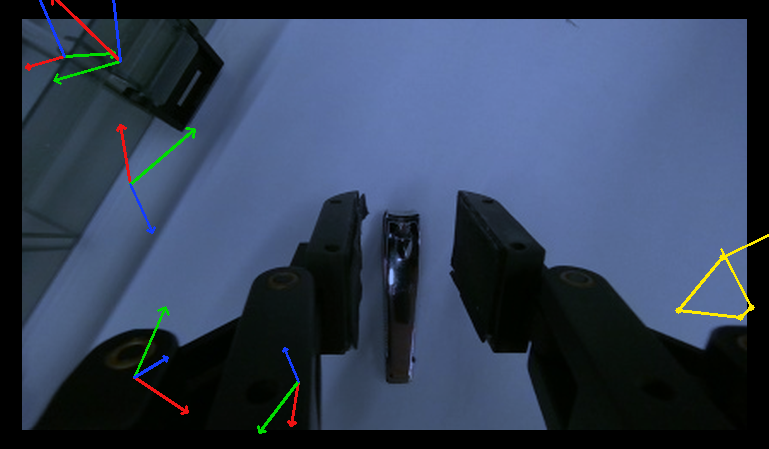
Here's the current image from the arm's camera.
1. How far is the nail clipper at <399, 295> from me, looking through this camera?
0.119 m
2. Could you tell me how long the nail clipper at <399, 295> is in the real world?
0.056 m
